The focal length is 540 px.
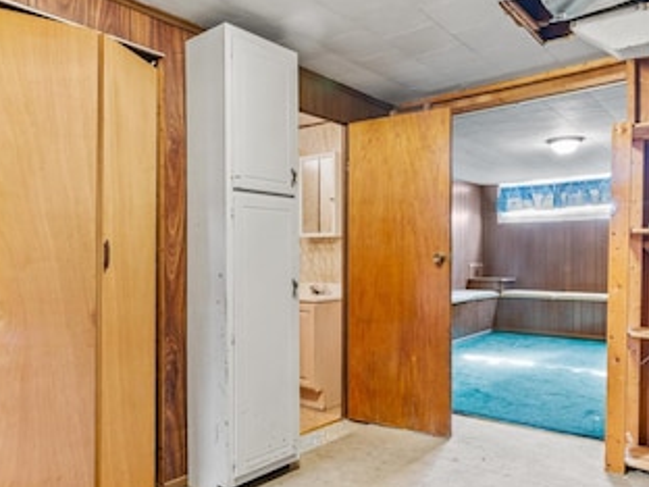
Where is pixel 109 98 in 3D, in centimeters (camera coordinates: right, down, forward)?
(-93, -62, 236)

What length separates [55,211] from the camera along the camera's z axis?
2.20 m

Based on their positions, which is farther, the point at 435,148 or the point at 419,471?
the point at 435,148

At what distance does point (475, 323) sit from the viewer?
8018mm

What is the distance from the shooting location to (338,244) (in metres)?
4.47

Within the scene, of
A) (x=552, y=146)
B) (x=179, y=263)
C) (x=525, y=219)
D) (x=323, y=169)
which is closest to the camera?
(x=179, y=263)

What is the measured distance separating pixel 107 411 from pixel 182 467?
63 centimetres

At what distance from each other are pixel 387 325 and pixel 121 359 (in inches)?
76.8

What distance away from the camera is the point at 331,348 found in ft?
13.2

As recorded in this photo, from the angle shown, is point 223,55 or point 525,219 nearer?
point 223,55

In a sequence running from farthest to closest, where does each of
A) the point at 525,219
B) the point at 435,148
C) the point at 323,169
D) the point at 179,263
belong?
the point at 525,219 > the point at 323,169 > the point at 435,148 > the point at 179,263

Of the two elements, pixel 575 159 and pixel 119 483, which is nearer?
pixel 119 483

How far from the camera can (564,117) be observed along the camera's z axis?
4.93m

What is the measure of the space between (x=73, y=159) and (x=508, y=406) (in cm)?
352

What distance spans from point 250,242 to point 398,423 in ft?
5.93

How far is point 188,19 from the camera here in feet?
9.27

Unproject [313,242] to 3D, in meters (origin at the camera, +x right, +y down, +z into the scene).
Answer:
(-0.10, 0.00, 4.75)

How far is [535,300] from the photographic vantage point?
8.24m

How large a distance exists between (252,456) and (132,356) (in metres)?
0.79

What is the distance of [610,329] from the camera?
3023mm

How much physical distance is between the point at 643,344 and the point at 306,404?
2.34m

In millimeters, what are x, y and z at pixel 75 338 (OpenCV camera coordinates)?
(-1027, 395, 2234)

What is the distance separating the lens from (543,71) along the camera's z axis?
3.41 m
